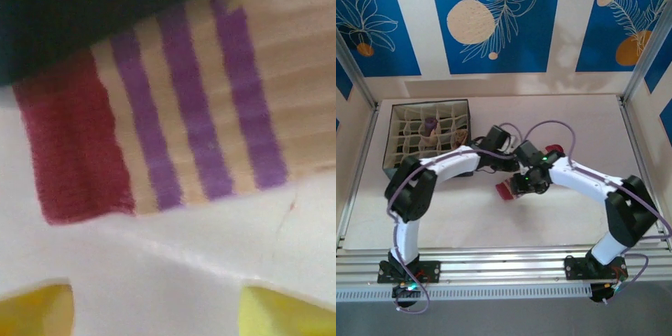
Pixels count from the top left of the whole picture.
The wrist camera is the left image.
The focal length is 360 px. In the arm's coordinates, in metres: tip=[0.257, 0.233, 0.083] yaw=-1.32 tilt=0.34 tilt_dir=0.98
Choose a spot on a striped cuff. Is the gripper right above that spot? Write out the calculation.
Striped cuff: at (169, 129)
Spot straight below the gripper: (189, 209)
Offset right in the image ≈ -0.009 m
Offset up in the image ≈ 0.035 m
Image right, in the arm's axes = (cos(yaw), sin(yaw)) = (cos(-1.32), sin(-1.32)) = (0.248, -0.969)
Image up, in the arm's axes = (-sin(yaw), cos(yaw)) = (0.969, 0.248)
Move = offset right × image right + offset up × image up = -0.009 × (0.248, -0.969) + 0.035 × (0.969, 0.248) = (0.032, 0.017) m
Goal = tip + move = (0.257, 0.233) + (0.032, 0.017) = (0.289, 0.250) m
Length of the move = √(0.032² + 0.017²) = 0.036 m
Lined up (within 0.02 m)? 0.036 ≥ 0.02, so no
